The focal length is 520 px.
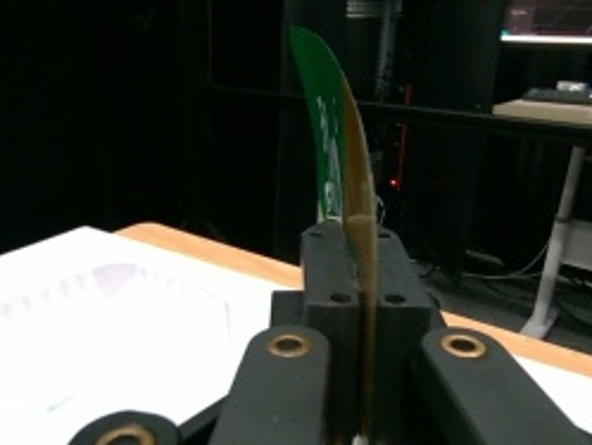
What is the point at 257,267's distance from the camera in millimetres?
619

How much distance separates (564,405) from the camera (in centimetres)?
37.6

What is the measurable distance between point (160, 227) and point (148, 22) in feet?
3.130

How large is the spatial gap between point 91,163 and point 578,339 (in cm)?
159.2

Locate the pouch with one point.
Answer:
[338,163]

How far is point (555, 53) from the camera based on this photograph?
1.635 m

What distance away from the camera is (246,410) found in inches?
2.35

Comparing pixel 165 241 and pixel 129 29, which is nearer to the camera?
pixel 165 241

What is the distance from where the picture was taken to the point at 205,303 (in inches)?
14.21

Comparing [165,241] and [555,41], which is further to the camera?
[555,41]

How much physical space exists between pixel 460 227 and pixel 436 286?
328mm

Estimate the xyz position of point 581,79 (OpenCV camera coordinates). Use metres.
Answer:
(0.890, -0.444, 1.614)

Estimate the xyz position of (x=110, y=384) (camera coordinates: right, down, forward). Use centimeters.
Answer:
(-14.5, 12.7, 40.1)

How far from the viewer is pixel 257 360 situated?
0.230 feet

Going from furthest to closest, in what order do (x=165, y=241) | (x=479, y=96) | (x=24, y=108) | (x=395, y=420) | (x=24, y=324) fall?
(x=479, y=96)
(x=24, y=108)
(x=165, y=241)
(x=24, y=324)
(x=395, y=420)

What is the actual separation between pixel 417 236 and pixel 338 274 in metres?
1.957

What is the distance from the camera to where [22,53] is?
49.18 inches

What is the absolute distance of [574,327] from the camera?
5.600ft
